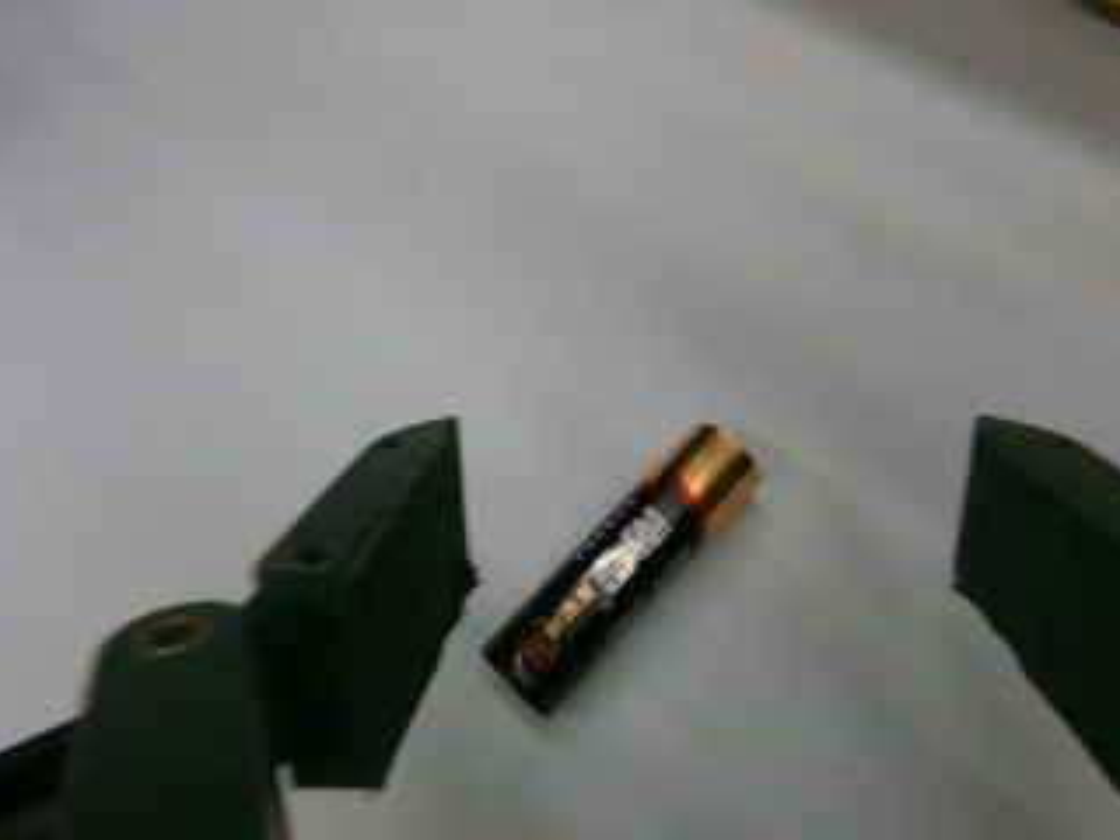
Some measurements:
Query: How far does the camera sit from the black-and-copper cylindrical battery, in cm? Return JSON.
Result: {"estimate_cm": 10.9}
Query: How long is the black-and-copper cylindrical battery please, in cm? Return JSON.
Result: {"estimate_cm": 4.9}
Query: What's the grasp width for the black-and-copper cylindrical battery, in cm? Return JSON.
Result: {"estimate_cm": 1.3}
